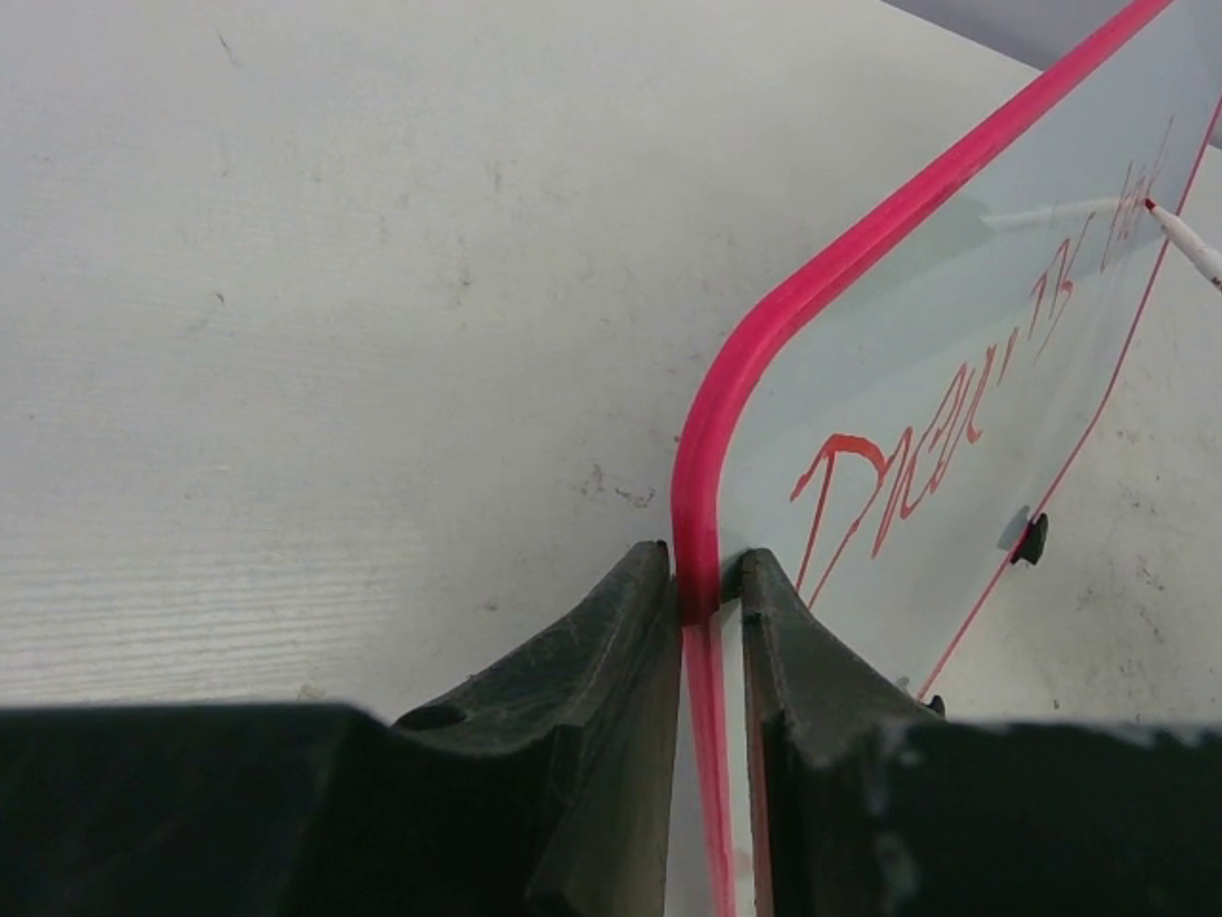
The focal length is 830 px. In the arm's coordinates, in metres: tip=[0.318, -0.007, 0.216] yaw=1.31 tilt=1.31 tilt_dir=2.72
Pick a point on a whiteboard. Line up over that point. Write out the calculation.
Whiteboard: pixel (909, 381)
Spot straight below the gripper: (441, 681)
Gap right in the image ≈ 0.044 m
Gap up in the image ≈ 0.045 m
Image right, in the arm's axes = (cos(yaw), sin(yaw)) = (cos(1.31), sin(1.31)) = (0.258, 0.966)
Image up, in the arm's axes = (-sin(yaw), cos(yaw)) = (-0.966, 0.258)
Move = gap right × image right + gap up × image up = 0.044 × (0.258, 0.966) + 0.045 × (-0.966, 0.258) = (-0.032, 0.054) m
Goal = tip + move = (0.318, -0.007) + (-0.032, 0.054) = (0.286, 0.047) m
Length of the move = √((-0.032)² + 0.054²) = 0.063 m
Lined up already (within 0.02 m)? 0.063 ≥ 0.02, so no
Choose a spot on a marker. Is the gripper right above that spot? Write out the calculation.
Marker: pixel (1207, 258)
Spot straight below the gripper: (441, 681)
Gap right in the image ≈ 0.241 m
Gap up in the image ≈ 0.169 m
Image right, in the arm's axes = (cos(yaw), sin(yaw)) = (cos(1.31), sin(1.31)) = (0.258, 0.966)
Image up, in the arm's axes = (-sin(yaw), cos(yaw)) = (-0.966, 0.258)
Move = gap right × image right + gap up × image up = 0.241 × (0.258, 0.966) + 0.169 × (-0.966, 0.258) = (-0.101, 0.276) m
Goal = tip + move = (0.318, -0.007) + (-0.101, 0.276) = (0.217, 0.269) m
Length of the move = √((-0.101)² + 0.276²) = 0.294 m
Lined up (within 0.02 m)? 0.294 ≥ 0.02, so no
